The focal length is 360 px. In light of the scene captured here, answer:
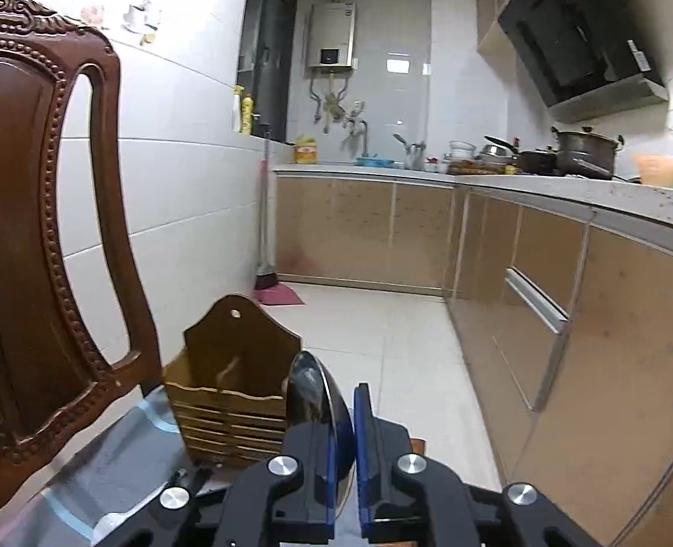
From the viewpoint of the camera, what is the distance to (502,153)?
186.4cm

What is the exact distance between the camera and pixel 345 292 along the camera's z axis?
2297 millimetres

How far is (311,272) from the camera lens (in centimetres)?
242.1

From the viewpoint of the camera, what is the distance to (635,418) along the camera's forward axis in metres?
0.340

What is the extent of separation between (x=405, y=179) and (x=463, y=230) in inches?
22.63

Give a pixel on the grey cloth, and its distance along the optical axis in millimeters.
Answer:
[120, 485], 315 millimeters

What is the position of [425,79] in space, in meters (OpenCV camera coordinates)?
(0.642, -1.460, 2.323)

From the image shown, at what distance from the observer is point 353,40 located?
7.621 feet

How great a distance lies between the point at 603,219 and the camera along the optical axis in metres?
0.499

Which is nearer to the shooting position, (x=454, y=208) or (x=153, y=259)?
(x=153, y=259)

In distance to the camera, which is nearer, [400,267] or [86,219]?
[86,219]

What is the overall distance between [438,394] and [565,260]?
77.4 centimetres

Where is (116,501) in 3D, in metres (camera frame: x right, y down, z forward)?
(-0.259, 0.255, 0.290)

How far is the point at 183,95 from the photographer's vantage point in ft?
3.729

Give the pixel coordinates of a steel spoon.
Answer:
(314, 398)

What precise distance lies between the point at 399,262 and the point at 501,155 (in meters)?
0.946

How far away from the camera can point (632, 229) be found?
0.408m

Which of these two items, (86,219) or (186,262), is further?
(186,262)

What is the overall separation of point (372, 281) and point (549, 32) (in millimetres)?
1839
